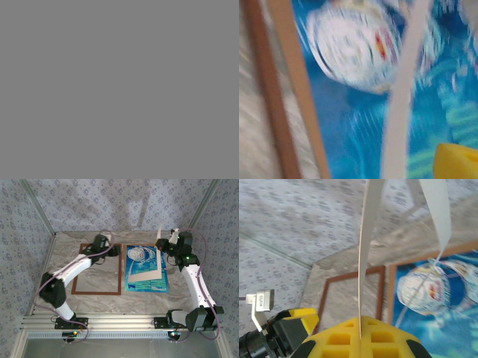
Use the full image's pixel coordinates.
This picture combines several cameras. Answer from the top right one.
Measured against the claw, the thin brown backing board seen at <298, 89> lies left.
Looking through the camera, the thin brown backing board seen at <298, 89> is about 0.305 m away.
